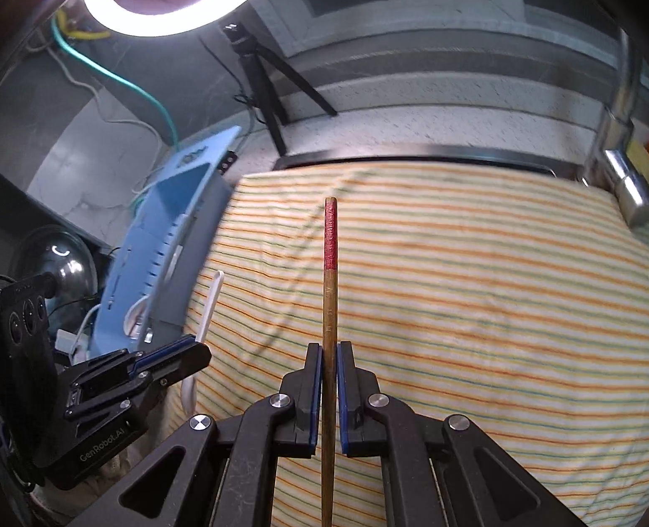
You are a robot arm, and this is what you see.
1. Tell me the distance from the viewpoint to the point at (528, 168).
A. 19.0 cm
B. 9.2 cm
A
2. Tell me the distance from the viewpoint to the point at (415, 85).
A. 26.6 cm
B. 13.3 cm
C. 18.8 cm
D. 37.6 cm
A
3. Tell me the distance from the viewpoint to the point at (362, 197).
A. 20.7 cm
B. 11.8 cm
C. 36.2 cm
A
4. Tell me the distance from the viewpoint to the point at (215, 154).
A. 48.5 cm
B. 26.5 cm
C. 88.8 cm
B
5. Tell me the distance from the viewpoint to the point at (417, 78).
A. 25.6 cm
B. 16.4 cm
A
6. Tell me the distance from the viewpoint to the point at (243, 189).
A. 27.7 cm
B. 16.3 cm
A
